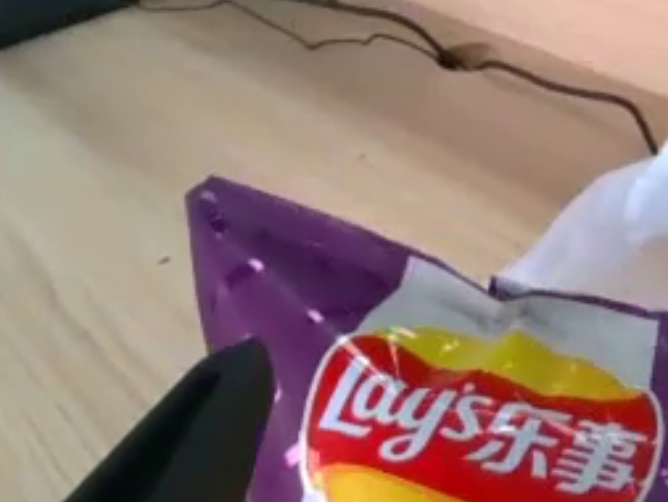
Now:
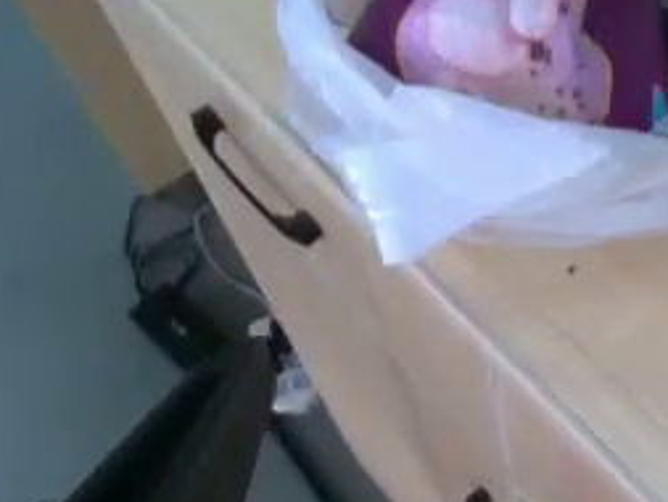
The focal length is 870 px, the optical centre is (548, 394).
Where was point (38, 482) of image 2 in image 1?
out of view
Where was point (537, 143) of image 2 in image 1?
out of view
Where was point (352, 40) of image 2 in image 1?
out of view
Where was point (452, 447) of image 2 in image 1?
out of view
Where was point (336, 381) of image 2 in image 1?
out of view
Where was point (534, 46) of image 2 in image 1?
out of view
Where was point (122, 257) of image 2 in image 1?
out of view
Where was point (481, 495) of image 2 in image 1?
out of view
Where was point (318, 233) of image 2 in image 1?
out of view
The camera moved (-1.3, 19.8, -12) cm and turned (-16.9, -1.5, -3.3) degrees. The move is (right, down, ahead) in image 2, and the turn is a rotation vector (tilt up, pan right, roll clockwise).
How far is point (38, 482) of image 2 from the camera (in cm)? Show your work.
In image 1: out of view, so can't triangulate
Estimated depth ≈ 128.9 cm
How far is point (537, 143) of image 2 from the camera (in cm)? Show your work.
In image 1: out of view, so can't triangulate
Estimated depth ≈ 30.2 cm
